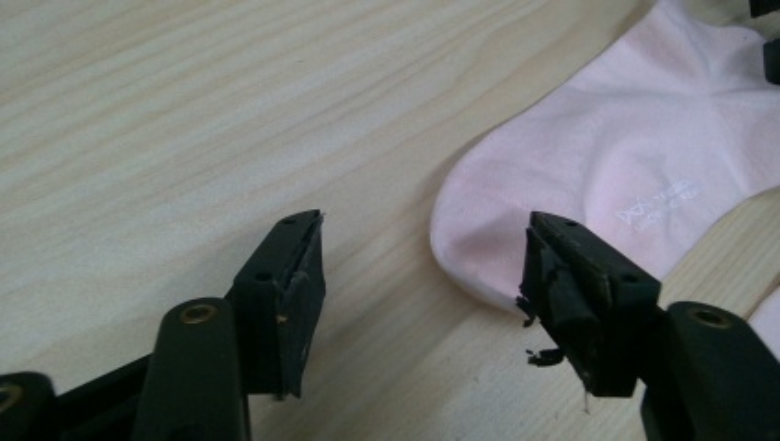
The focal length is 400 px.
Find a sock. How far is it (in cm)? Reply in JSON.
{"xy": [641, 151], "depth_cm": 14.6}
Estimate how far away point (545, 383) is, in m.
0.120
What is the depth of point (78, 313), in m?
0.102
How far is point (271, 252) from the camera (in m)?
0.079
